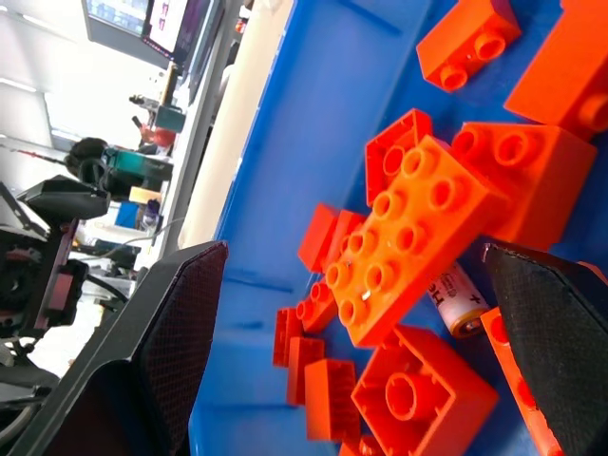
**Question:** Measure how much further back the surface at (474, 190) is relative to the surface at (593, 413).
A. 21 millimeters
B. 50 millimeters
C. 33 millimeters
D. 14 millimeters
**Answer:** C

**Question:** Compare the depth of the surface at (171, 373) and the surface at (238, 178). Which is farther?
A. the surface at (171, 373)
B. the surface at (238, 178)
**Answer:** B

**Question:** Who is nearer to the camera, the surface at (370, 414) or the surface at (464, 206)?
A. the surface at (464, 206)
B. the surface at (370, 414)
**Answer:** A

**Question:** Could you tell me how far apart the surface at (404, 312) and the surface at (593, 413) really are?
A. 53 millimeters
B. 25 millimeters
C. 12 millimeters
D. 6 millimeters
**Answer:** A

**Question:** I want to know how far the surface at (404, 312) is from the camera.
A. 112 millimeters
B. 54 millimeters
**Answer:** A

